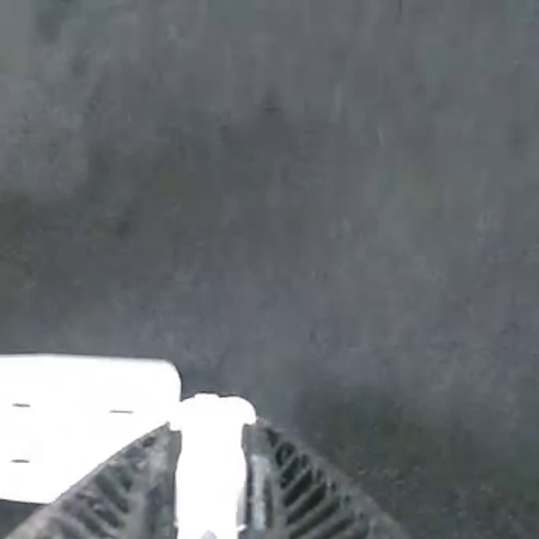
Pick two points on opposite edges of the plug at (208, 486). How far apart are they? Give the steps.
True size ≈ 1.2 cm
Opposite edges: (176, 483), (246, 491)
Size in pixels = √((246 − 176)² + (491 − 483)²) = 70 px
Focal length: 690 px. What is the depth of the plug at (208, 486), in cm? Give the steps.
Distance from the camera = focal length × true size / size in pixels = 690 × 1.2 / 70 = 11.8 cm
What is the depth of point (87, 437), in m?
0.143
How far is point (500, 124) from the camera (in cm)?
15.1
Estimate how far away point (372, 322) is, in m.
0.156
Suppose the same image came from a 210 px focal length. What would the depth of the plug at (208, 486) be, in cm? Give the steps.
Distance from the camera = focal length × true size / size in pixels = 210 × 1.2 / 70 = 3.6 cm
